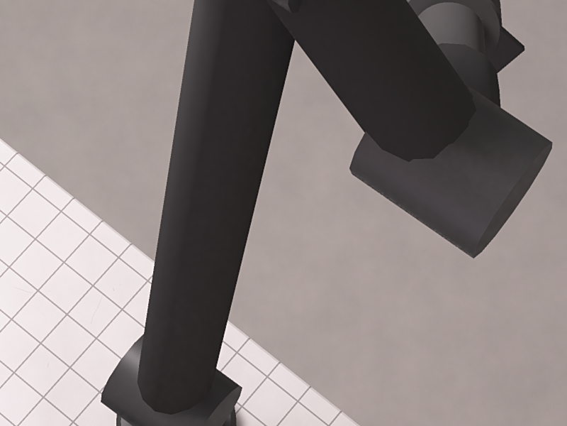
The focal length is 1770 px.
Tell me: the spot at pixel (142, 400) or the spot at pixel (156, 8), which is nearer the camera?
the spot at pixel (142, 400)
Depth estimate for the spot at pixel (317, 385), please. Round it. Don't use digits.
seven feet
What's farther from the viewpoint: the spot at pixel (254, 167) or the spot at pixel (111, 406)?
the spot at pixel (111, 406)
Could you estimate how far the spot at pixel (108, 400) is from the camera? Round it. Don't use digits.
four feet
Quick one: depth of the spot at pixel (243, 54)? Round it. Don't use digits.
three feet
